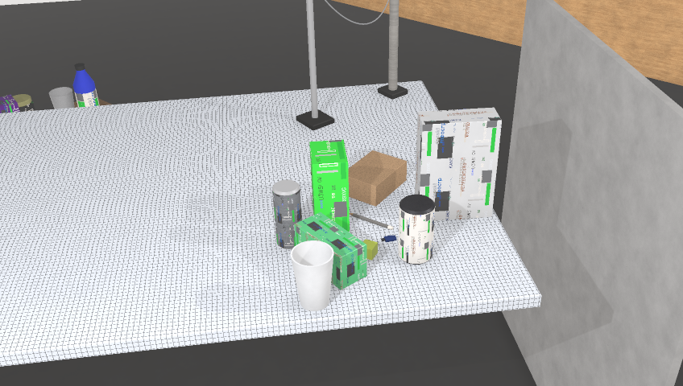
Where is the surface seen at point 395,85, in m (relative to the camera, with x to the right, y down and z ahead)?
(0.147, -0.294, 2.018)

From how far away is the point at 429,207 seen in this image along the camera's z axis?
1346mm

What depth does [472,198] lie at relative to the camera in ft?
4.912

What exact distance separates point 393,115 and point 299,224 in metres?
0.638

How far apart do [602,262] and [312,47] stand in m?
0.855

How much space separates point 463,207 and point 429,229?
0.174m

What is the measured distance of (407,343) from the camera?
240.5cm

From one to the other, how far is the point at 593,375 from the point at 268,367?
998 mm

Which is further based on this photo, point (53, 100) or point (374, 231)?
point (53, 100)

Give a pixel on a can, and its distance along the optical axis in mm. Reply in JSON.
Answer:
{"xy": [286, 211], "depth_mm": 1396}

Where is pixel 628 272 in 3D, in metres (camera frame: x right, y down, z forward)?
(0.622, 0.172, 1.595)

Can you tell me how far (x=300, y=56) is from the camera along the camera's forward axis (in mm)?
4487

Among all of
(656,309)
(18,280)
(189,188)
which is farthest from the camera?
(189,188)

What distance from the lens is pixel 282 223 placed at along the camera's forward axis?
141.3 cm

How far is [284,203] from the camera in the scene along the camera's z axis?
138.7 centimetres

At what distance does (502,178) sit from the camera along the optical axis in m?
3.254

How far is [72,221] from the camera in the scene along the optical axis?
154.9cm

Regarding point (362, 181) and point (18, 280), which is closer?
point (18, 280)
